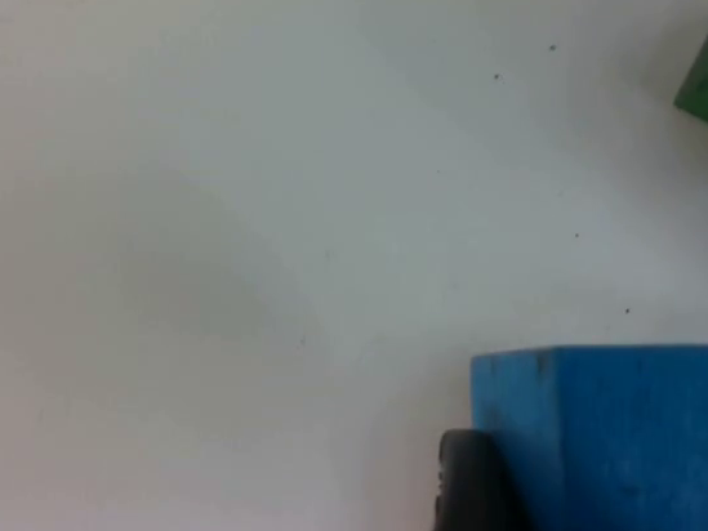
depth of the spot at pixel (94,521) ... 0.316 m.
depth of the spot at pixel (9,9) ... 0.344 m.
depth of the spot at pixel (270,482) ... 0.318 m.
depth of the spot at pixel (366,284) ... 0.329 m.
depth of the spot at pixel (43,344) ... 0.325 m.
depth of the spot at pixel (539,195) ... 0.334 m.
